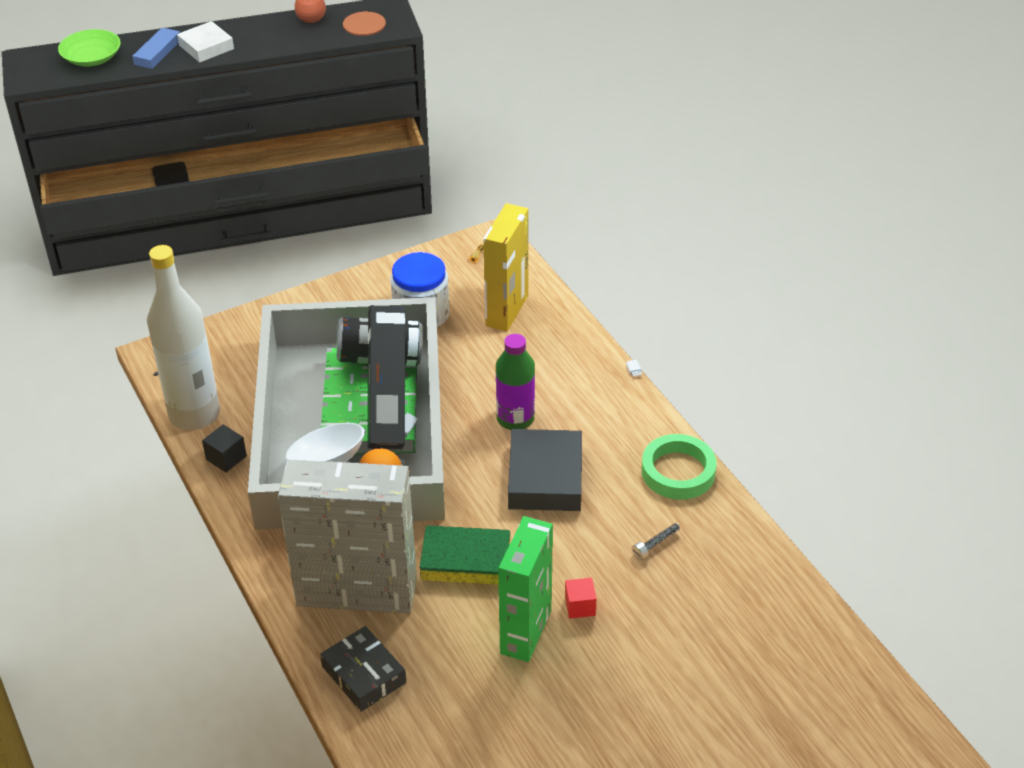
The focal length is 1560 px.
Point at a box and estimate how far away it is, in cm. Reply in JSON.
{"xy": [363, 668], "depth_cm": 192.5}
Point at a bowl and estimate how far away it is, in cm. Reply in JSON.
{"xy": [328, 443], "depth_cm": 219.9}
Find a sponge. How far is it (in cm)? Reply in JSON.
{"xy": [463, 554], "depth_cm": 205.7}
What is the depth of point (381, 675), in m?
1.92
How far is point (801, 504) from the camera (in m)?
2.99
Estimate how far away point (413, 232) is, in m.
3.59
